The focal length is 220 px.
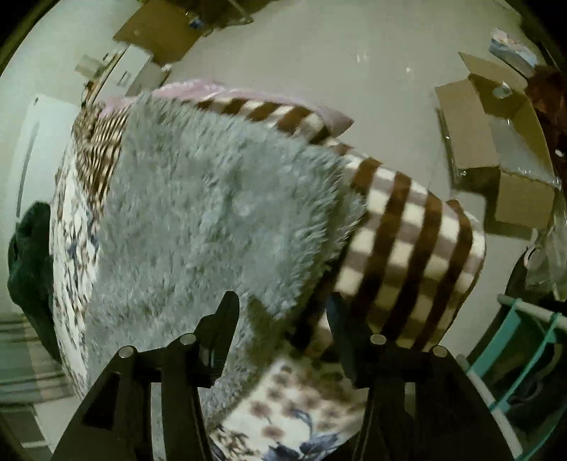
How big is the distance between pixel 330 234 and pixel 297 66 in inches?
36.65

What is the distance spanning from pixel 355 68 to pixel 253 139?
805 millimetres

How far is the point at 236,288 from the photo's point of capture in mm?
141

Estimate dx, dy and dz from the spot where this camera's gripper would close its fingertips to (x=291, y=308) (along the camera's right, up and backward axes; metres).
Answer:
(0.004, -0.009, -0.009)

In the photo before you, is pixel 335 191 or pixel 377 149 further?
pixel 377 149

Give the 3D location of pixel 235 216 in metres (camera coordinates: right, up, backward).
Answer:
(-0.031, 0.015, -0.136)

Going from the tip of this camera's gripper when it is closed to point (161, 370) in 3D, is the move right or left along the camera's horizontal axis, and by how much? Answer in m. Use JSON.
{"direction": "left", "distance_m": 0.044}

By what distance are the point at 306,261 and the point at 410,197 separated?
0.087 meters

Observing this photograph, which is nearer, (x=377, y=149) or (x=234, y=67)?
(x=377, y=149)

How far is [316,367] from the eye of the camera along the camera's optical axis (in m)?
0.148

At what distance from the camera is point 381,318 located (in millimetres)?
130

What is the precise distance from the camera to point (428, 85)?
483 mm

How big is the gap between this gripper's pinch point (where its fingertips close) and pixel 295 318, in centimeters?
2.8

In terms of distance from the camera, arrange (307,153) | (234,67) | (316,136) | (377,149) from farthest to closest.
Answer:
1. (234,67)
2. (377,149)
3. (316,136)
4. (307,153)

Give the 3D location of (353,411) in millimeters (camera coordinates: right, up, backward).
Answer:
(59, -145, -134)

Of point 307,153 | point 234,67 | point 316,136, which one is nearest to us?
point 307,153

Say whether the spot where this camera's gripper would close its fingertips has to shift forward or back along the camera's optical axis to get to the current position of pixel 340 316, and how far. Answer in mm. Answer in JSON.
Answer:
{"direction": "back", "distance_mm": 38}

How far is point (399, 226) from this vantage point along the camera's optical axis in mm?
130

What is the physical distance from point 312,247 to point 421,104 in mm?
725

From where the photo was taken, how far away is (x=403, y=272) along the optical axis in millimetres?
126

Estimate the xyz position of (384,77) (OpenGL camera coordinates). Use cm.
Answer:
(36.3, 58.3, -55.2)

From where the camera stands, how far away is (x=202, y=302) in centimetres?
14.7

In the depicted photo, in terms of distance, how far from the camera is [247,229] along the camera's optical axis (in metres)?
0.137

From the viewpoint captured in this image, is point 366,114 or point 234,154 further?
point 366,114

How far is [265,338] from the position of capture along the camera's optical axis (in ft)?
0.476

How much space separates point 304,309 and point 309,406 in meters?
0.097

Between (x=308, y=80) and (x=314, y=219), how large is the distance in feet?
2.716
